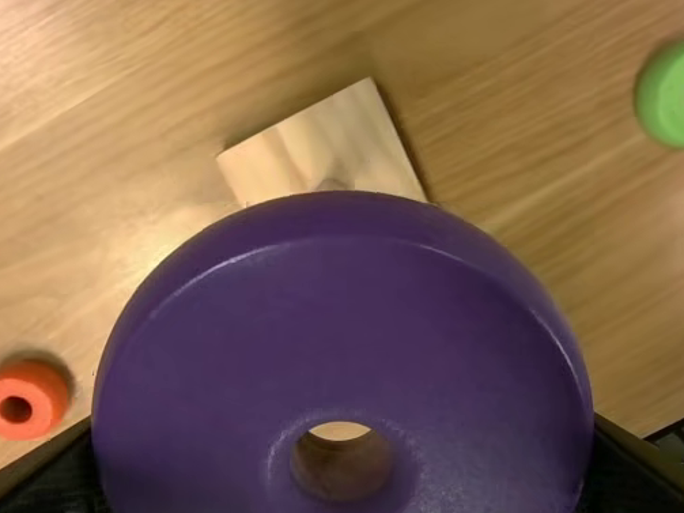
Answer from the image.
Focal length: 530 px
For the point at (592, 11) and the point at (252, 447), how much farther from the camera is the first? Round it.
Approx. 20 centimetres
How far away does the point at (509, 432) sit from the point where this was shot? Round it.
Approx. 7 centimetres
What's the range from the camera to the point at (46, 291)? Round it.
Approx. 28 centimetres
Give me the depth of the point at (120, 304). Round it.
Approx. 29 centimetres
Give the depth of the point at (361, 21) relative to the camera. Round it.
Approx. 26 centimetres
